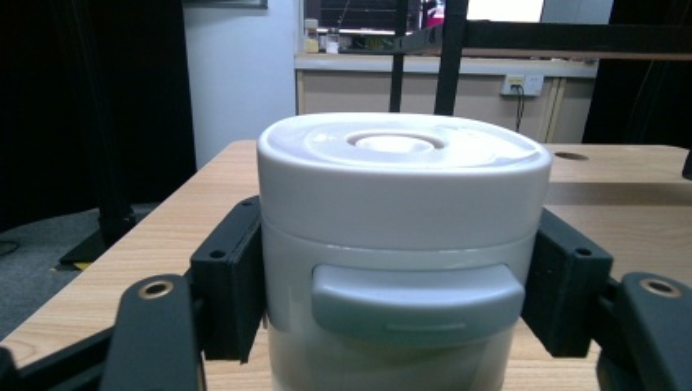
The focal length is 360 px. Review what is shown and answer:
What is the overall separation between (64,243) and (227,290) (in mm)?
1788

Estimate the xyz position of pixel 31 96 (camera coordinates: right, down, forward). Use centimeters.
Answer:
(-106.5, -33.6, 119.2)

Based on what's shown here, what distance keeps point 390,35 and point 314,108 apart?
0.632m

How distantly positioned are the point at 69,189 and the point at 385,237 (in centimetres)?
172.0

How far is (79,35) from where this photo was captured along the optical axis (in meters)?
1.148

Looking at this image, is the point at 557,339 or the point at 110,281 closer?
the point at 557,339

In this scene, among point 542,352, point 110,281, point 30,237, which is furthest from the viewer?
point 30,237

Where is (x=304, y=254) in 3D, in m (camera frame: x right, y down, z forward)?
(-0.008, 0.011, 0.067)

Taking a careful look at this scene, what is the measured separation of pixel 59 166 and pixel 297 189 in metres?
1.668

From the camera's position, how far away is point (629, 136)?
142.2 centimetres

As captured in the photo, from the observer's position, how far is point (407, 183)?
5.8cm

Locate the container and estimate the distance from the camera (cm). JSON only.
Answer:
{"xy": [400, 245], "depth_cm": 6.2}

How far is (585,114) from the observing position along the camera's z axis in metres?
1.701

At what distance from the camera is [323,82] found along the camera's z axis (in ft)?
5.213

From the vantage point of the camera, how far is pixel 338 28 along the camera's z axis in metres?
1.818

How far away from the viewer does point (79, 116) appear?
122.6cm

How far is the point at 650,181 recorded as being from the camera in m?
0.414

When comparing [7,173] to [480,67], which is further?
[480,67]
